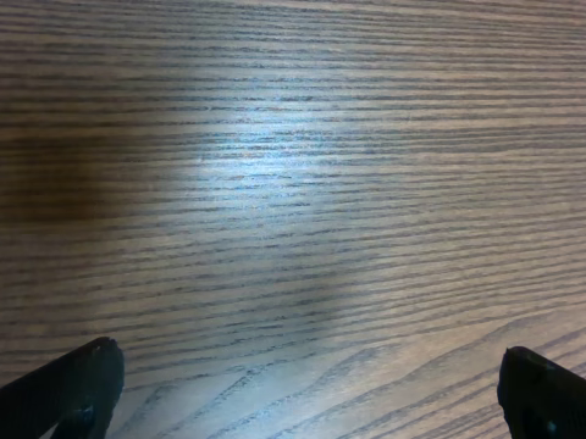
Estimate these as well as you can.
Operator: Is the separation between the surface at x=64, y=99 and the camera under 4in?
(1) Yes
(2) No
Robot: (2) No
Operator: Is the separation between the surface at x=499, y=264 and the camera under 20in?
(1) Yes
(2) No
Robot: (1) Yes
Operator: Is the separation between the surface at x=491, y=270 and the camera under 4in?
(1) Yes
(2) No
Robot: (2) No
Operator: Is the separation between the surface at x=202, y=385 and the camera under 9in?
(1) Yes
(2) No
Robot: (1) Yes
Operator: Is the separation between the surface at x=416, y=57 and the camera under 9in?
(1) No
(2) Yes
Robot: (2) Yes
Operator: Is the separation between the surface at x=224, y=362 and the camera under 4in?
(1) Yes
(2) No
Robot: (2) No
